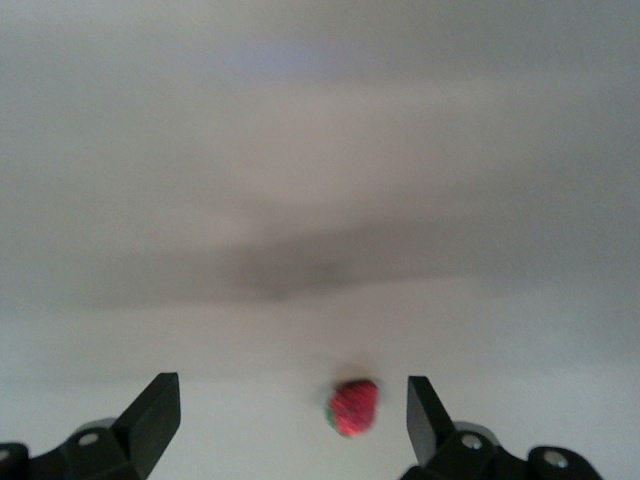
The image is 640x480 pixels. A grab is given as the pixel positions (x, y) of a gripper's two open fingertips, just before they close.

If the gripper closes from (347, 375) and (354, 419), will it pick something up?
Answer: Yes

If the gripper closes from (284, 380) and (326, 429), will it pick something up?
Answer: No

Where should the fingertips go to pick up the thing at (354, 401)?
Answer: [[312, 408], [392, 392]]

